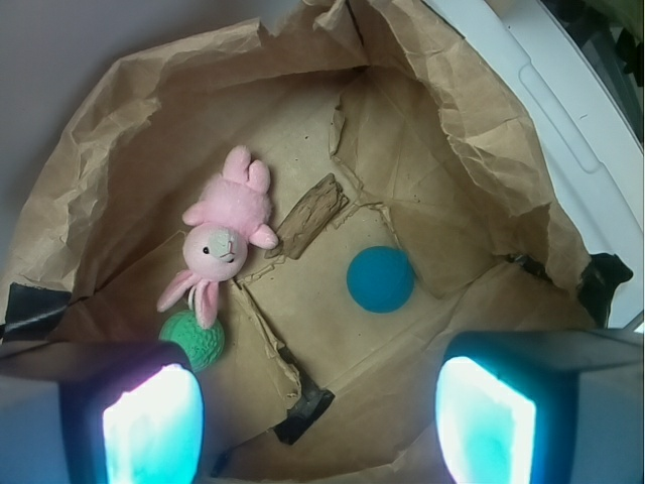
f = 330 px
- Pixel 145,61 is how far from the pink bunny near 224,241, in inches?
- approximately 3.7 in
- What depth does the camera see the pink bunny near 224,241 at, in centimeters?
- approximately 18.4 cm
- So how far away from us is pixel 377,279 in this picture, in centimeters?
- approximately 19.0 cm
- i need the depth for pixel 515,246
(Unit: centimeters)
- approximately 18.8 cm
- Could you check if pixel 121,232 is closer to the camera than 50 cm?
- yep
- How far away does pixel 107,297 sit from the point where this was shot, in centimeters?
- approximately 22.9 cm
